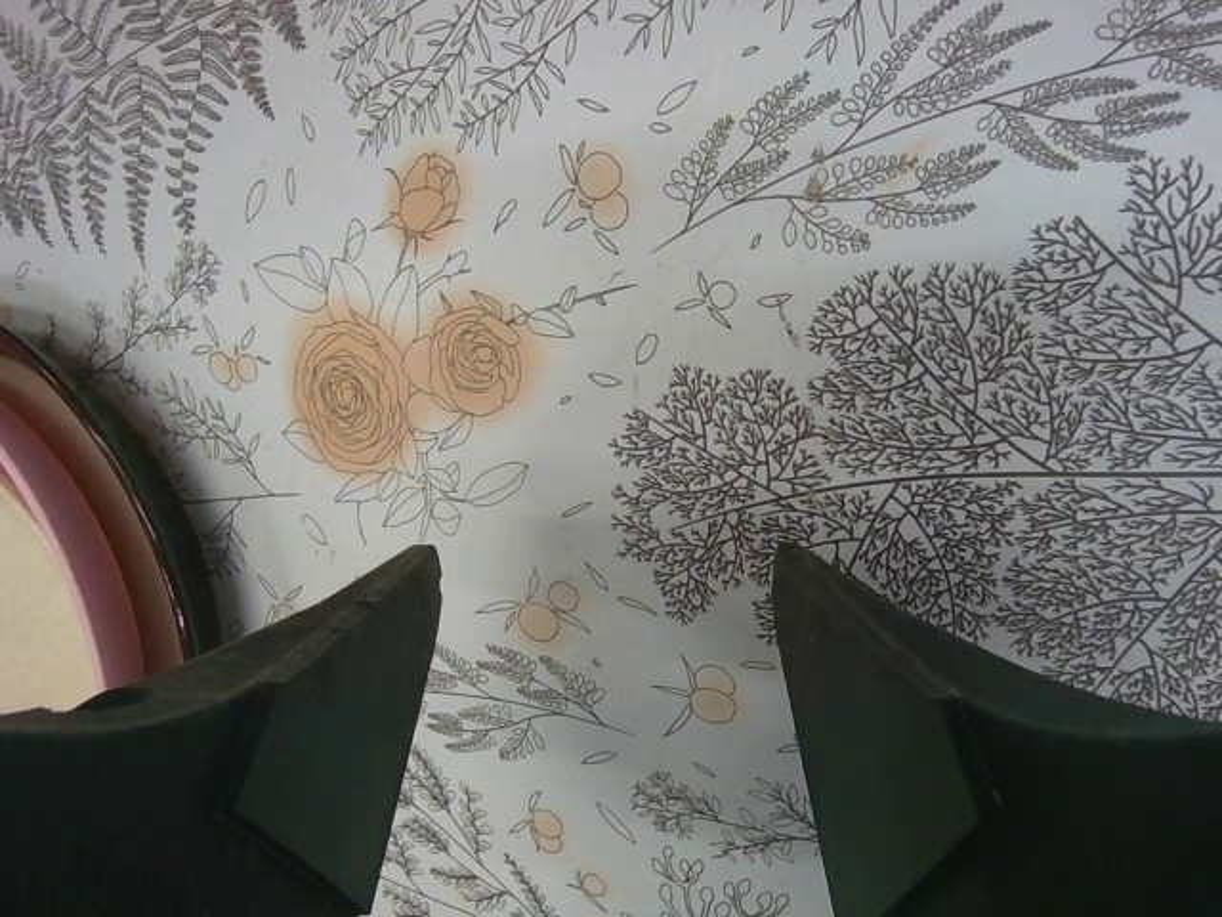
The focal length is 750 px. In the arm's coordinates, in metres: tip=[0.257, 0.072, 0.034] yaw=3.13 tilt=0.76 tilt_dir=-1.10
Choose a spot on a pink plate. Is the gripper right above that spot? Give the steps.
Pink plate: pixel (48, 491)
Where the gripper would land: (649, 530)
Offset right in the image: about -0.161 m
Offset up in the image: about 0.001 m
Image right, in the arm's axes = (cos(yaw), sin(yaw)) = (cos(3.13), sin(3.13)) = (-1.000, 0.012)
Image up, in the arm's axes = (-sin(yaw), cos(yaw)) = (-0.012, -1.000)
Move = offset right * image right + offset up * image up = -0.161 * (-1.000, 0.012) + 0.001 * (-0.012, -1.000) = (0.161, -0.003) m
Target = tip + move = (0.257, 0.072) + (0.161, -0.003) = (0.418, 0.069) m
Length of the move = sqrt(0.161^2 + (-0.003)^2) = 0.161 m
Lined up (within 0.02 m)? 0.161 >= 0.02, so no
